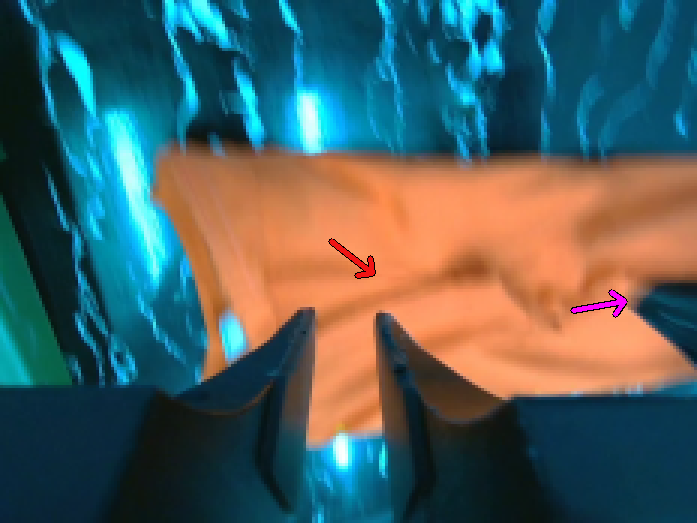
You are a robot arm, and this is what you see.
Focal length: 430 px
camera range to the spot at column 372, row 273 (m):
0.247
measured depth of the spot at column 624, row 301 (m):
0.311
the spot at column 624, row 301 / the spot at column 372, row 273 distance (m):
0.202
